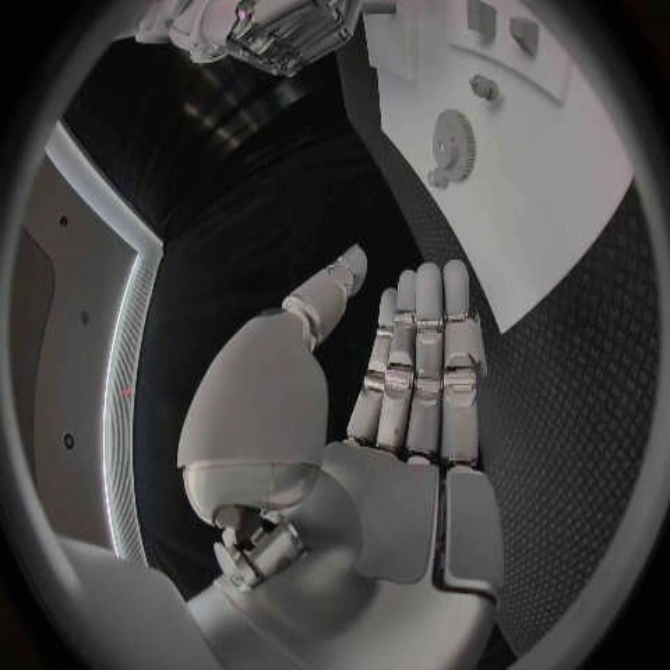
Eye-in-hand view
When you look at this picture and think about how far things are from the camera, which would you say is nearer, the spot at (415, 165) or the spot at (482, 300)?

the spot at (482, 300)

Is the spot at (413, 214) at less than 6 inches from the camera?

no

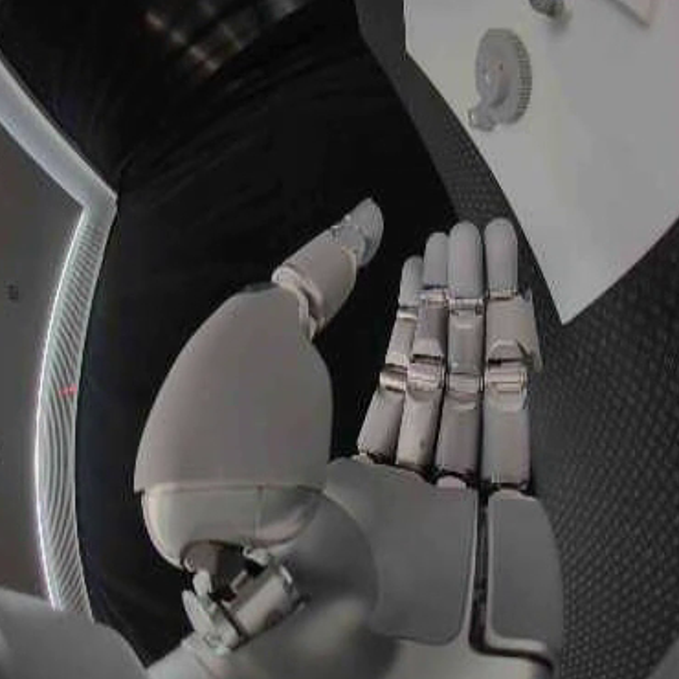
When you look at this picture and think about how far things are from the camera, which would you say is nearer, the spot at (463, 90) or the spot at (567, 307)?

the spot at (567, 307)

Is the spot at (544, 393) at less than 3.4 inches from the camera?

no

